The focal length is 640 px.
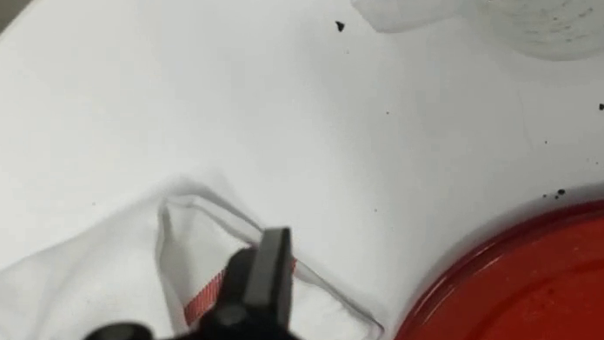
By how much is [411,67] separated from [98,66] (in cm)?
15.7

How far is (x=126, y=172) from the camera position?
34.9cm

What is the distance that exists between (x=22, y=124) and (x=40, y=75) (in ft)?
0.098

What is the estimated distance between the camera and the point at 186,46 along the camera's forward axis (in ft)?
1.058

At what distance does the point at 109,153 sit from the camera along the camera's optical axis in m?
0.346

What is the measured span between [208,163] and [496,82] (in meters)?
0.156

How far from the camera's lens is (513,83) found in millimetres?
316

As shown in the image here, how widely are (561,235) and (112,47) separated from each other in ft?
0.803

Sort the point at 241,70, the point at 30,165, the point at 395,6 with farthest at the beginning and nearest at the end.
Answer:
the point at 30,165 → the point at 241,70 → the point at 395,6

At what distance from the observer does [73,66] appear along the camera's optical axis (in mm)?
330

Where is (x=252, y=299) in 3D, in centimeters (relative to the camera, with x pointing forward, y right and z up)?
(11.8, -0.9, -2.4)

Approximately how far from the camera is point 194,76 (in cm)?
32.8

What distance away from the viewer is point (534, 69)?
0.312 meters

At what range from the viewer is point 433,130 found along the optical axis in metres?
0.327

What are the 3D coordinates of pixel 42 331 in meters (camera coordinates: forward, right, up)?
(0.391, -0.155, -0.097)

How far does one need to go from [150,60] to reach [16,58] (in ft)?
0.220

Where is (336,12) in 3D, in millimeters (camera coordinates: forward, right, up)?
(311, 17, 77)

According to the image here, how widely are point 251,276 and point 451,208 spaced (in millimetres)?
232

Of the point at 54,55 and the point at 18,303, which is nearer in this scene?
the point at 54,55

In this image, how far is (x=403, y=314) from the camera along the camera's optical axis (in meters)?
0.366

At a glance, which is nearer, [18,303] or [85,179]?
[85,179]

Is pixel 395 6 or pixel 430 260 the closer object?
pixel 395 6

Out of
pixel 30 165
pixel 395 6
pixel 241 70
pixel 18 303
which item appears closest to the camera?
pixel 395 6
